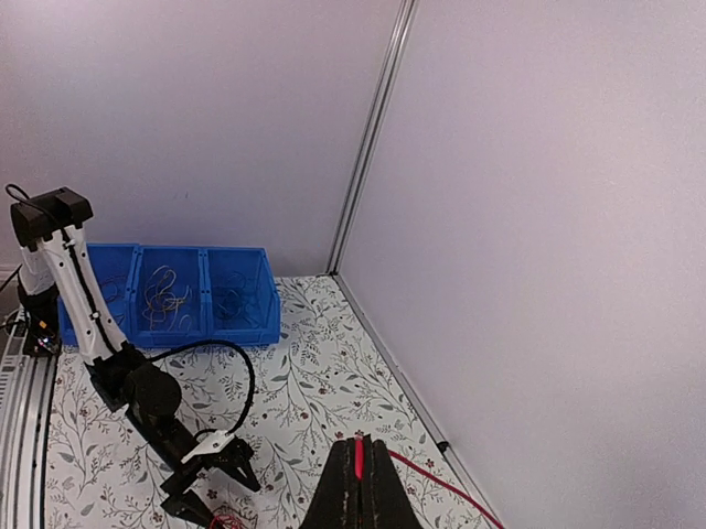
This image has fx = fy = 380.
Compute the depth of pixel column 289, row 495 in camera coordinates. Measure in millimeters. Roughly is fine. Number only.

512

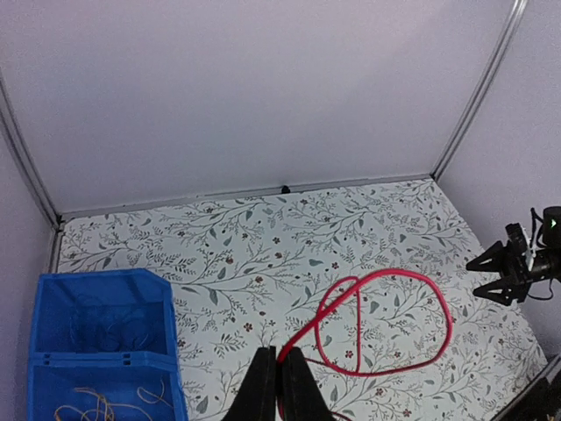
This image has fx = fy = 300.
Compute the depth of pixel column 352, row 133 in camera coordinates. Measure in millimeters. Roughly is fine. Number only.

732

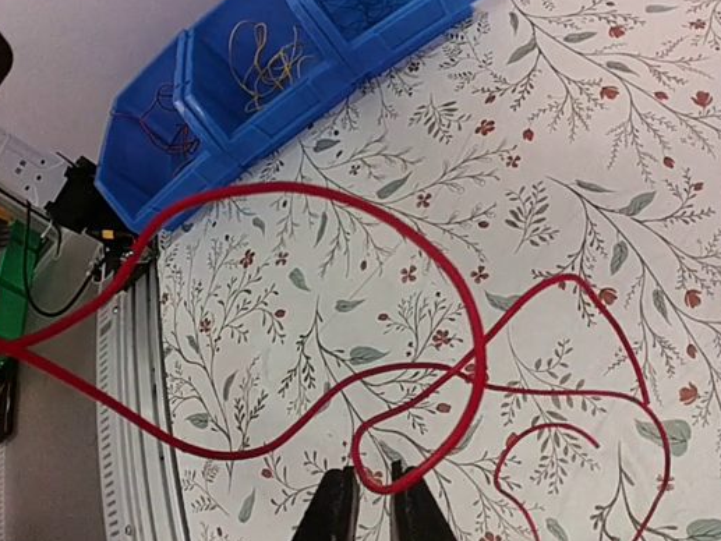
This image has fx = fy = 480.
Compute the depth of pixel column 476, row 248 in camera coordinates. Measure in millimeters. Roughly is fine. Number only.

322

